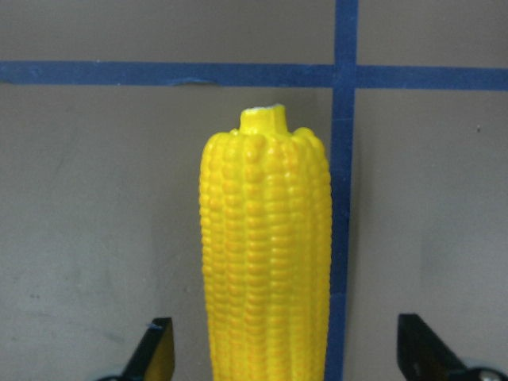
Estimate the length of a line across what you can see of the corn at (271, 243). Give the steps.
Real size ≈ 4.8 cm
Edges: (202, 246), (330, 241)
Size in the image = √((330 - 202)² + (246 - 241)²) = 128 px
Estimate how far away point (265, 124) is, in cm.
13.3
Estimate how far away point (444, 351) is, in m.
0.114
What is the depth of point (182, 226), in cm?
17.0
